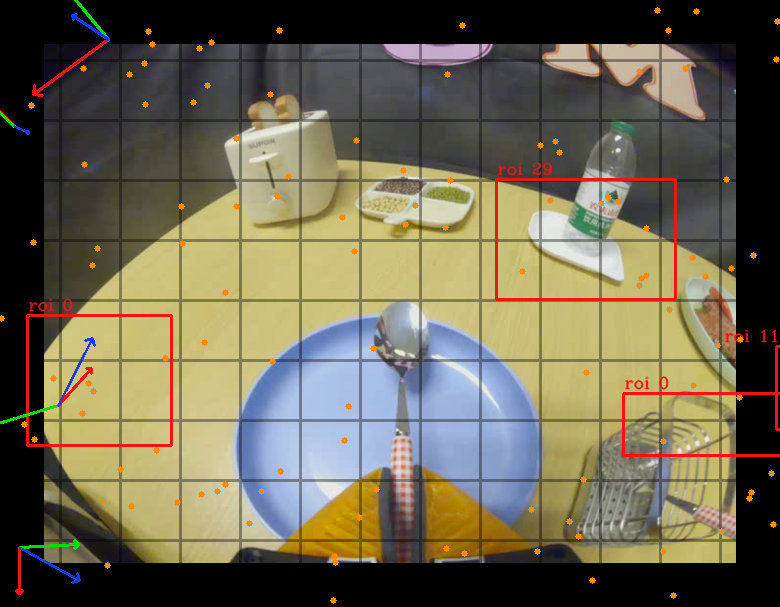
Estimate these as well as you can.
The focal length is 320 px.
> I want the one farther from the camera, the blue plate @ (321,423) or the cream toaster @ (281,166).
Between the blue plate @ (321,423) and the cream toaster @ (281,166), the one lying at greater depth is the cream toaster.
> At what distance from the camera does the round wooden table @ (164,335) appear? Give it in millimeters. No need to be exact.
Along the camera's viewing axis, the round wooden table @ (164,335) is 301 millimeters out.
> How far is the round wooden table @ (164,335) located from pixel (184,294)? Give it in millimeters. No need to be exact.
distance from the round wooden table @ (164,335) to pixel (184,294) is roughly 71 millimeters
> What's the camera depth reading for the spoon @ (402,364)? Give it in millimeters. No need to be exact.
From where the picture was taken, the spoon @ (402,364) is about 217 millimeters away.
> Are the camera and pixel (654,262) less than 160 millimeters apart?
Nope.
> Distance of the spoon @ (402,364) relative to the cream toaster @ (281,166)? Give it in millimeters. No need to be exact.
The straight-line distance between the cream toaster @ (281,166) and the spoon @ (402,364) is 336 millimeters.
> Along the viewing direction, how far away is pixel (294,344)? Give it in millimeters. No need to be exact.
Pixel (294,344) sits 239 millimeters from the camera.
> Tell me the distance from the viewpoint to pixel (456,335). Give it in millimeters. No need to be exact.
From the lens, pixel (456,335) is about 248 millimeters away.
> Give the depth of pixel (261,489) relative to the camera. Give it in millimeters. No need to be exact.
Pixel (261,489) sits 165 millimeters from the camera.
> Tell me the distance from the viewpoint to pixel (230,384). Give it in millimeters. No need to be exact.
The z-distance from the camera to pixel (230,384) is 253 millimeters.
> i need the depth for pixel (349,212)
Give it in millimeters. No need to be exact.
Seen from the camera, pixel (349,212) lies at a depth of 457 millimeters.
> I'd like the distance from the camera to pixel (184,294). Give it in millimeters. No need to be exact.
The scene depth at pixel (184,294) is 347 millimeters.
